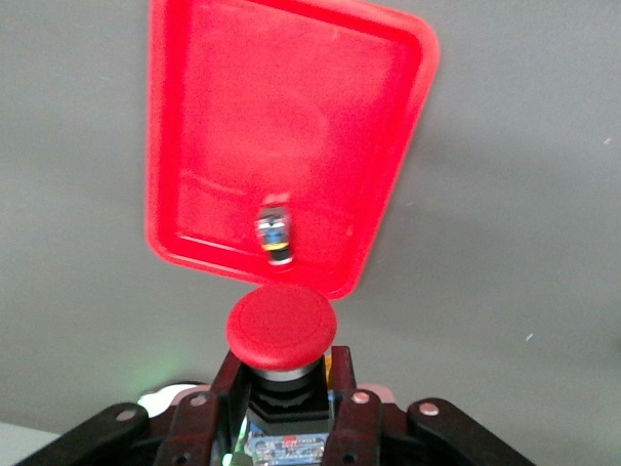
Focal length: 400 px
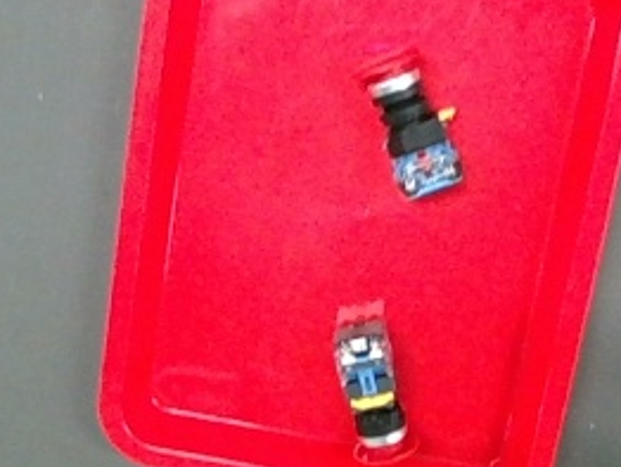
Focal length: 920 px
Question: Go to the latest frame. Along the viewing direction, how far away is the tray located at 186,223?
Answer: 54.2 centimeters

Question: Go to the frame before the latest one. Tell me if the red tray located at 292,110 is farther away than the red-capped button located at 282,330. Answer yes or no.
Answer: Yes

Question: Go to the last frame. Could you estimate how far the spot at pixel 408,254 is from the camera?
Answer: 53.4 centimeters

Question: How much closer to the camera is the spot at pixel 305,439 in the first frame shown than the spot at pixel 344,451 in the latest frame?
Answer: 40.5 centimeters

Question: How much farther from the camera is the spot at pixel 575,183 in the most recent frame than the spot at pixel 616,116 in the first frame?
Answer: 10.9 centimeters

